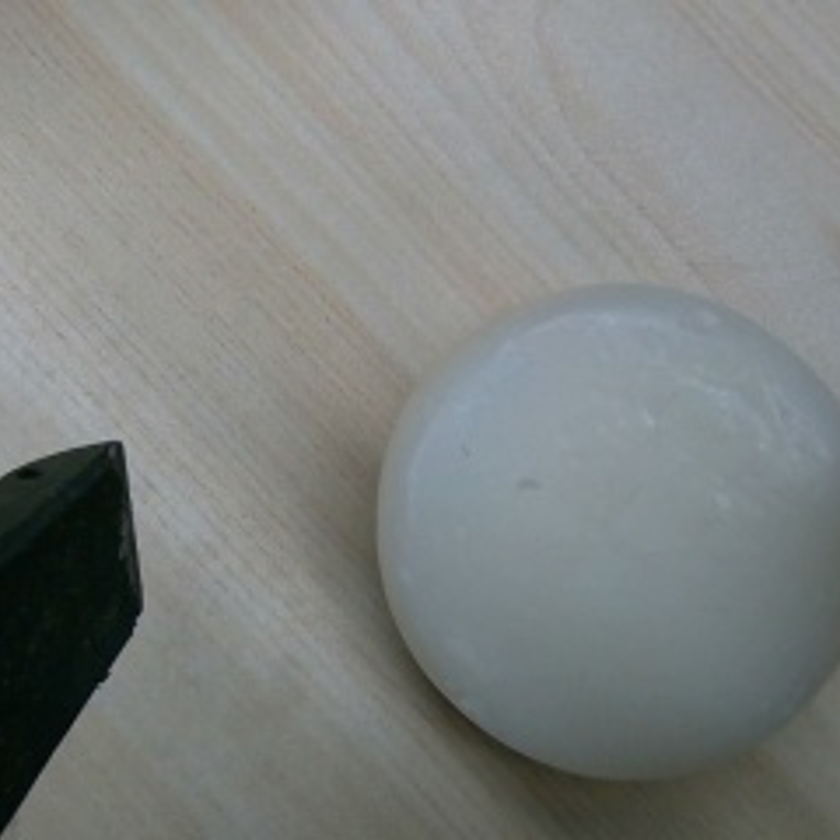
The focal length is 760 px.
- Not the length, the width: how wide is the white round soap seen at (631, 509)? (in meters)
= 0.063
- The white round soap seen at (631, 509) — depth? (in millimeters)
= 93
